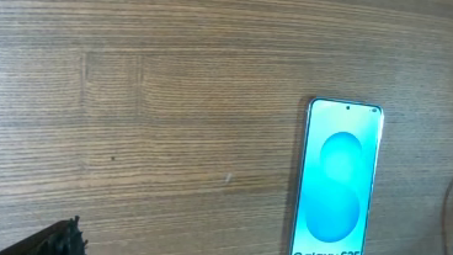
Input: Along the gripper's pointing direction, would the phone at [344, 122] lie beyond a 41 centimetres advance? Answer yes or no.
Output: No
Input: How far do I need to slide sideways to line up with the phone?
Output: 5.6 centimetres to the right
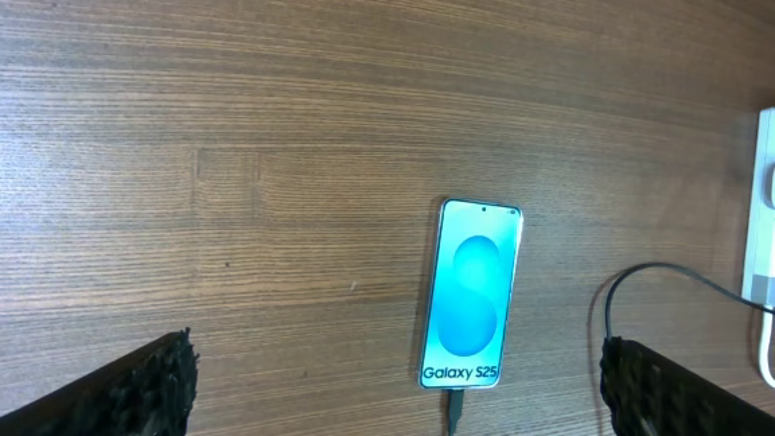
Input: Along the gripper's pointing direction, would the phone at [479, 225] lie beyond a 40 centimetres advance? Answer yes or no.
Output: No
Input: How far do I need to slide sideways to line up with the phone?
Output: 5.6 centimetres to the right
